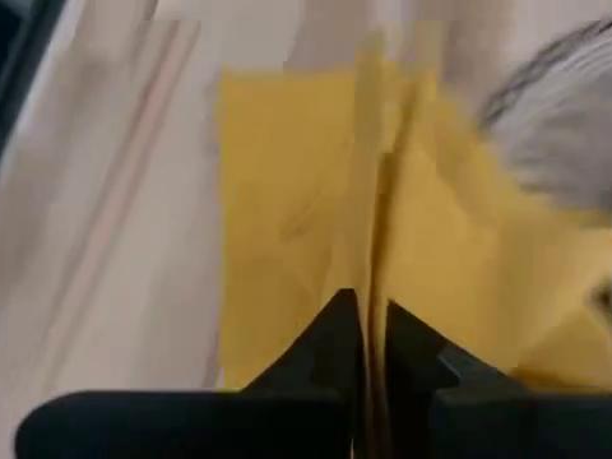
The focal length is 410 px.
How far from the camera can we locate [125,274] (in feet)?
0.702

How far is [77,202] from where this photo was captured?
224 mm

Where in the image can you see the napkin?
[380,260]

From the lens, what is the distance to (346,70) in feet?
0.809

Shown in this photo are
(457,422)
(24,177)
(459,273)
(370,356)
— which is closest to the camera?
(457,422)

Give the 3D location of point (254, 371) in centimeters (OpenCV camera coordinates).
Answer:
(-2.4, 6.8, 19.7)

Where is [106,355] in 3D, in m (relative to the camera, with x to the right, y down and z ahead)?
(-0.098, 0.062, 0.203)

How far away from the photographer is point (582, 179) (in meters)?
0.228

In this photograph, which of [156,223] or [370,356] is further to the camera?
[156,223]

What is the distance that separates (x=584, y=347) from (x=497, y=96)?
0.480ft

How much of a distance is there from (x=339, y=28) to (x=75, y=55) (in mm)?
160

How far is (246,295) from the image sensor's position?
0.207m

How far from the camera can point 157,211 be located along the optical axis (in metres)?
0.223

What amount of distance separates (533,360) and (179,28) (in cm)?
26.5

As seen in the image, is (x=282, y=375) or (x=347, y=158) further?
(x=347, y=158)

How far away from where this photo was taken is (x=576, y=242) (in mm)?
198

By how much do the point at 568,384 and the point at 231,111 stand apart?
22.0 centimetres

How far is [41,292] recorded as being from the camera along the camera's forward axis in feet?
0.692
